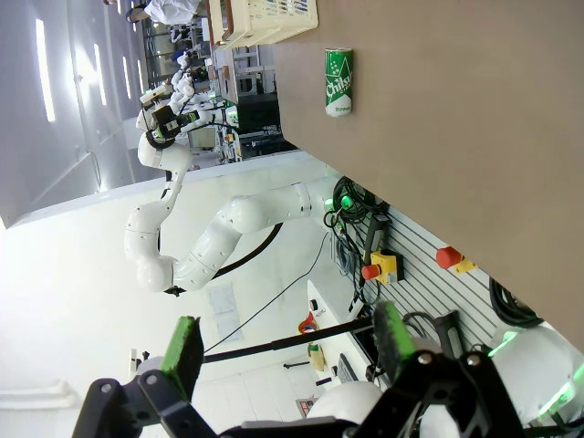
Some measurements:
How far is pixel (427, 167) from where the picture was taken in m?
0.46 m.
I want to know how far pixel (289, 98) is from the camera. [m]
0.96 m.
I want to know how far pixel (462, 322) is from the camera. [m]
0.62 m.
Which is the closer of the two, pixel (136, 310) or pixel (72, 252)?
Pixel (72, 252).
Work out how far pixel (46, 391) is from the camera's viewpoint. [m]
2.01 m.
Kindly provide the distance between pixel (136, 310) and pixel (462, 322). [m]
2.05 m.
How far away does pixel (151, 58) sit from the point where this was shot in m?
7.16 m.
